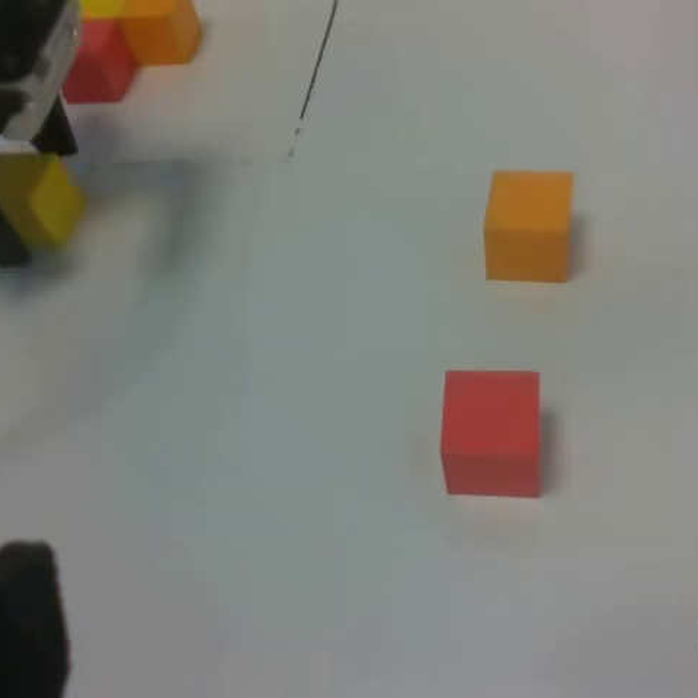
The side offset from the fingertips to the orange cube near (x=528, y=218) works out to 9.4 cm to the right.
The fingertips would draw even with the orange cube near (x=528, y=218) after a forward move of 32.0 cm.
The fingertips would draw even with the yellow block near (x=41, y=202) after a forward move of 40.5 cm.
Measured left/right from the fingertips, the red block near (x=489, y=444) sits 6.1 cm to the right.
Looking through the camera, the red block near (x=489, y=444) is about 36.2 cm away.
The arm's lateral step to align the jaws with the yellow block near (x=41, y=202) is 16.5 cm to the left.
